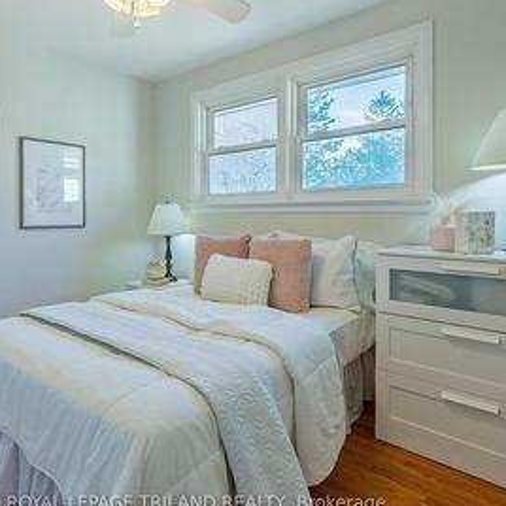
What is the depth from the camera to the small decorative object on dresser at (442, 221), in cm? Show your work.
Edge pixels: (444, 199), (441, 251)
Real span parallel to the image plane ≈ 25.7 cm
Span in pixels = √((444 − 441)² + (251 − 199)²) = 52 px
Focal length ≈ 420 px
Depth = focal length × real span / span in pixels = 420 × 25.7 / 52 = 207.6 cm
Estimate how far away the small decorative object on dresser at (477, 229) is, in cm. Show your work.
Edge pixels: (475, 210), (475, 254)
Real span parallel to the image plane ≈ 20.4 cm
Span in pixels = 254 − 210 = 44 px
Depth = focal length × real span / span in pixels = 420 × 20.4 / 44 = 194.7 cm
